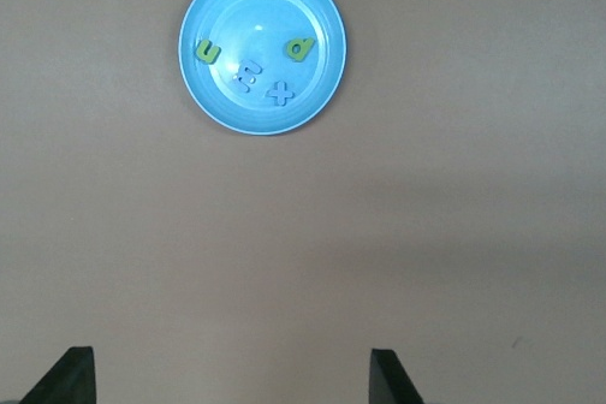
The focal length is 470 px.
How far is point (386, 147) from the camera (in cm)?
58.8
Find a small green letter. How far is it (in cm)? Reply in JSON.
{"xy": [298, 48], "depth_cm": 56.7}
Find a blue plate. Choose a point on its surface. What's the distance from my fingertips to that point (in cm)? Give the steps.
Where the fingertips would meet: pixel (231, 374), depth ≈ 16.4 cm
Blue plate: pixel (261, 34), depth ≈ 56.8 cm
Forward = object depth - fingertip depth = 56.8 - 16.4 = 40.4 cm
Right of the fingertips ≈ 1.1 cm
Down from the fingertips ≈ -26.3 cm
Straight-line distance = sqrt(forward^2 + right^2 + down^2) = sqrt(40.4^2 + 1.1^2 + (-26.3)^2) = 48.2 cm
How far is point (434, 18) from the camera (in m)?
0.561
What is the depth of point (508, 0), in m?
0.555
